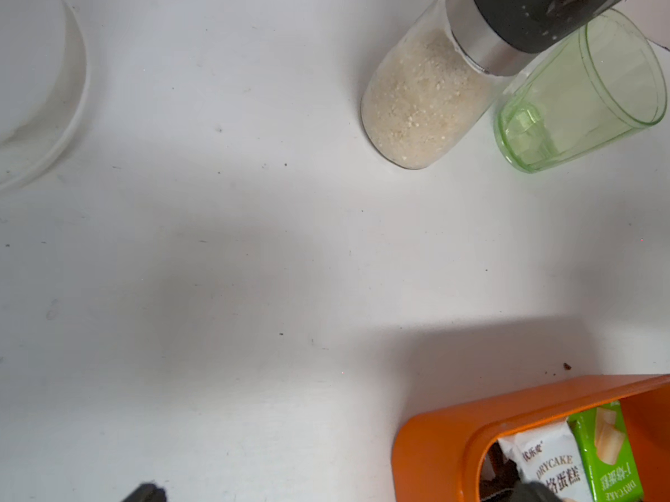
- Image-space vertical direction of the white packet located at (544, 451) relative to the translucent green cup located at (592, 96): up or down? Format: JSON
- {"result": "down"}
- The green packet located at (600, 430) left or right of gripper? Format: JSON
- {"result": "right"}
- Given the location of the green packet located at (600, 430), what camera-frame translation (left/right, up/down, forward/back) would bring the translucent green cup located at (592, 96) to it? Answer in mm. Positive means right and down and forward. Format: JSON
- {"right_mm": 19, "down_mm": 184, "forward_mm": 21}
